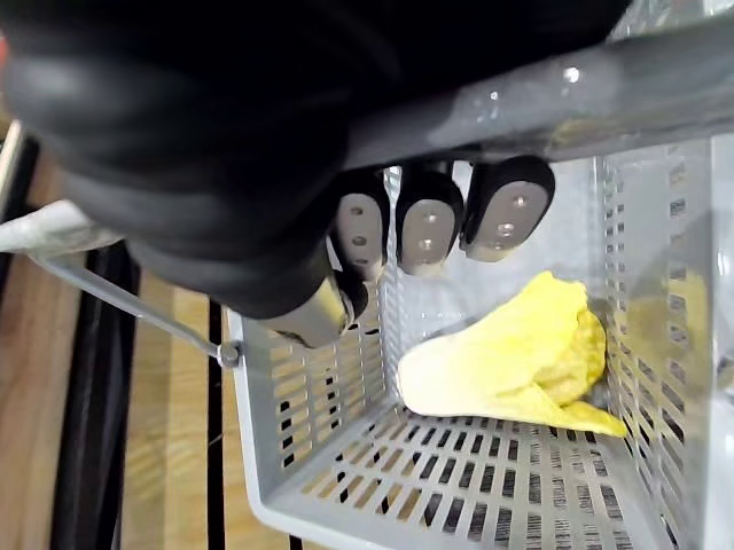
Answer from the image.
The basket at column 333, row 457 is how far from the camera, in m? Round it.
0.28 metres
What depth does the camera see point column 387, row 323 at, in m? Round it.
0.38 metres
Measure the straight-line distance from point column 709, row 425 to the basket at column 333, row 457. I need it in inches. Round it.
9 inches
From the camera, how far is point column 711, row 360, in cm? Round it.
11 centimetres
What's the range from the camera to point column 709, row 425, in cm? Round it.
11 centimetres
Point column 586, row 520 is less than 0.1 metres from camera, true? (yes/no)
no
